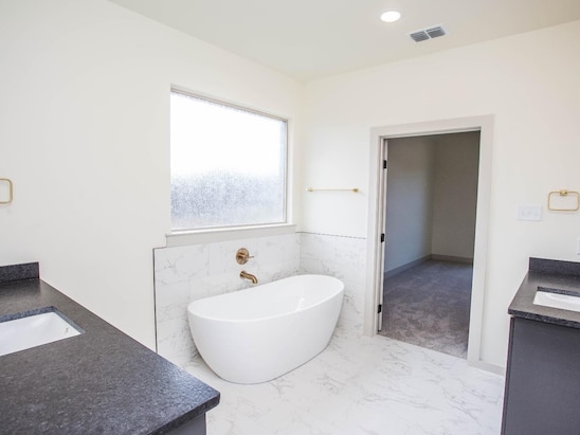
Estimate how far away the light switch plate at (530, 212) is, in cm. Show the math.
Opposite edges: (516, 212), (542, 213)
Real size ≈ 19.0 cm
Size in pixels = sqrt((542 - 516)^2 + (213 - 212)^2) = 26 px
Focal length ≈ 350 px
Distance from the camera = focal length * real size / size in pixels = 350 * 19.0 / 26 = 255.8 cm
